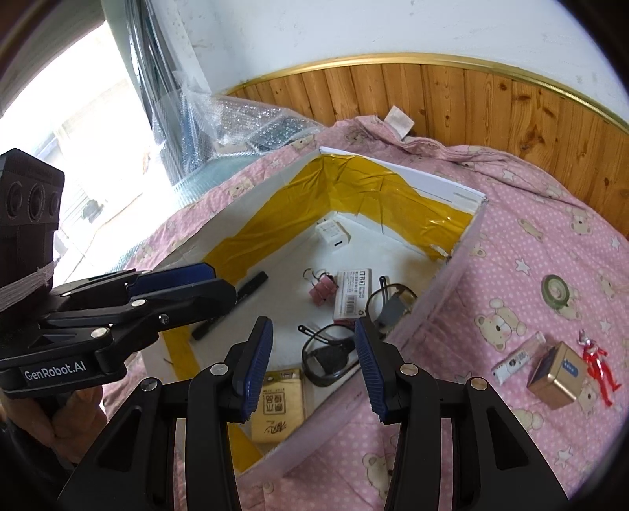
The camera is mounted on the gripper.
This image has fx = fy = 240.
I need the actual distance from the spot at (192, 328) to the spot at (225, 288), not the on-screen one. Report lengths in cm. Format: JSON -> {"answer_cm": 22.6}
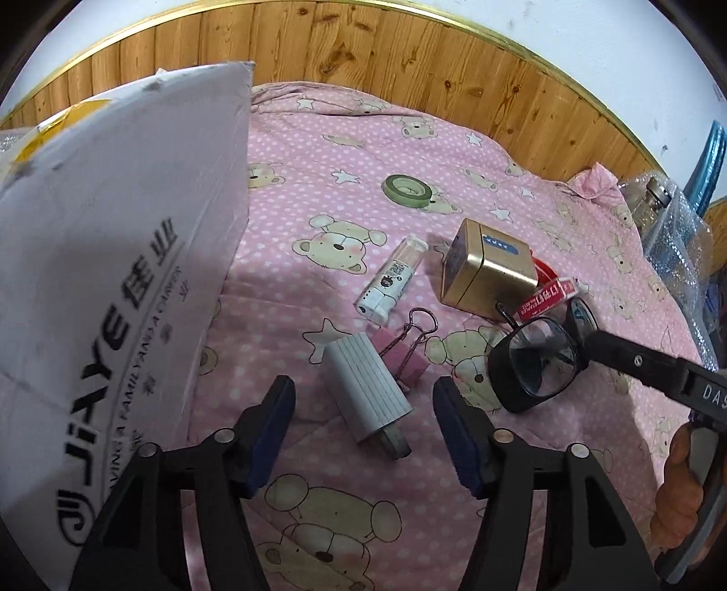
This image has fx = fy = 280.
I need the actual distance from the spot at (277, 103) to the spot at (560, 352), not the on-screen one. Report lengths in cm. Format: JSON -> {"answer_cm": 44.9}
